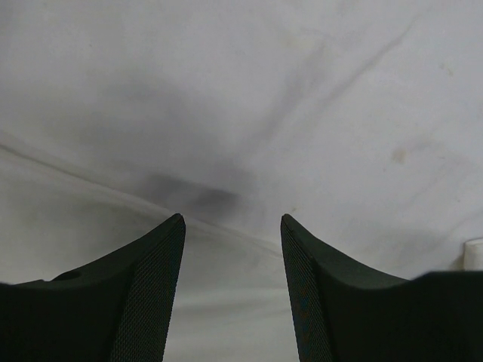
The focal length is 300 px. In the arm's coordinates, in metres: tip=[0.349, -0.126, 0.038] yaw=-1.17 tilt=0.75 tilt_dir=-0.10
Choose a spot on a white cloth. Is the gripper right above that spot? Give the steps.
White cloth: pixel (234, 115)
Going straight down, the gripper lands at: (219, 211)
Offset right in the image ≈ 0.008 m
Offset up in the image ≈ 0.053 m
Image right, in the arm's axes = (cos(yaw), sin(yaw)) = (cos(-1.17), sin(-1.17)) = (0.390, -0.921)
Image up, in the arm's axes = (-sin(yaw), cos(yaw)) = (0.921, 0.390)
Move = offset right × image right + offset up × image up = 0.008 × (0.390, -0.921) + 0.053 × (0.921, 0.390) = (0.052, 0.013) m
Target = tip + move = (0.349, -0.126) + (0.052, 0.013) = (0.401, -0.113) m
Length of the move = √(0.052² + 0.013²) = 0.054 m
Lined up (within 0.02 m)? 0.054 ≥ 0.02, so no
